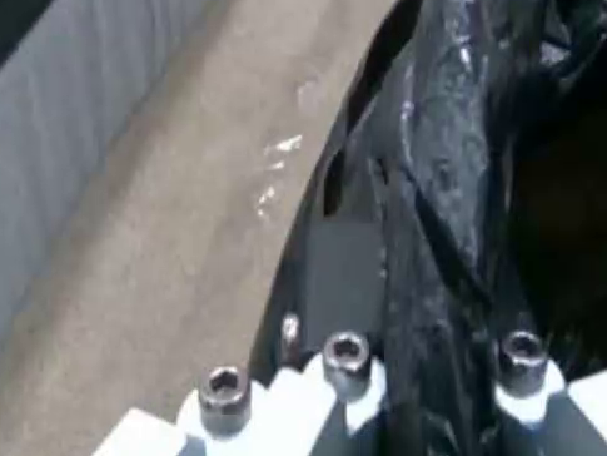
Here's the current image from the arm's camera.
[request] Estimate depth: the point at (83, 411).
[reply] 22 inches
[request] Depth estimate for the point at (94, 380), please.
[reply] 23 inches
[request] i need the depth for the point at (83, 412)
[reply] 22 inches
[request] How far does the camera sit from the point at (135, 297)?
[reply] 25 inches
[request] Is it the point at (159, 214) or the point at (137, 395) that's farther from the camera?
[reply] The point at (159, 214)
